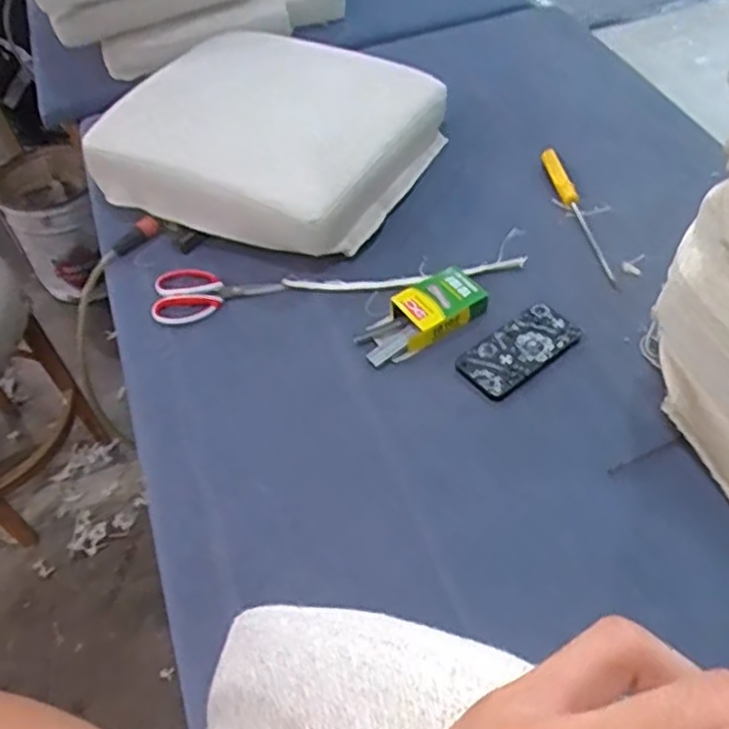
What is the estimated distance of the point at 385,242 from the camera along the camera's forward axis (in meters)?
1.061

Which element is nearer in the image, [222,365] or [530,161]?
[222,365]

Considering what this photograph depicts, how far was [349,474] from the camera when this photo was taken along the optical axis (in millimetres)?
809

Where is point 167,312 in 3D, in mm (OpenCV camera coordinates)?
(-274, -72, 993)

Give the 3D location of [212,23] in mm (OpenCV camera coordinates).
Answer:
(-269, -602, 1265)

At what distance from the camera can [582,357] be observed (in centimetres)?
91.9

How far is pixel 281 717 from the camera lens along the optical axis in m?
0.326

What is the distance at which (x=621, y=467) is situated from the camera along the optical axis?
809 mm

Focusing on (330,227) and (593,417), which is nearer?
(593,417)

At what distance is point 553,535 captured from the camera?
0.765 m

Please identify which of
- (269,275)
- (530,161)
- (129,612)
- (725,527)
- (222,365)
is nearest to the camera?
(725,527)

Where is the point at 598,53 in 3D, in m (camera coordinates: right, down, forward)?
(0.466, -0.619, 1.427)

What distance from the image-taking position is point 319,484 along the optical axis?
0.800 metres

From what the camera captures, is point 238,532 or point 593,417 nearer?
point 238,532

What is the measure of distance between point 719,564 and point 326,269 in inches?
24.53

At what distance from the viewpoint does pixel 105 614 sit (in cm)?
154.8

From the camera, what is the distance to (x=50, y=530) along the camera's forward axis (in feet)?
5.570

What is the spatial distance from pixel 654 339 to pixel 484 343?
0.723 ft

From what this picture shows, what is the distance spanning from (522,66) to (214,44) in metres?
0.610

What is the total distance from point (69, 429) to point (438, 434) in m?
1.152

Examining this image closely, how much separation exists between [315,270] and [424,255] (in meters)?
0.162

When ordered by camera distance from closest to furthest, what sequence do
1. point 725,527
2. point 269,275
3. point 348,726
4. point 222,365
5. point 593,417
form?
point 348,726
point 725,527
point 593,417
point 222,365
point 269,275

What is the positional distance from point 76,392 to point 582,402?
1197mm
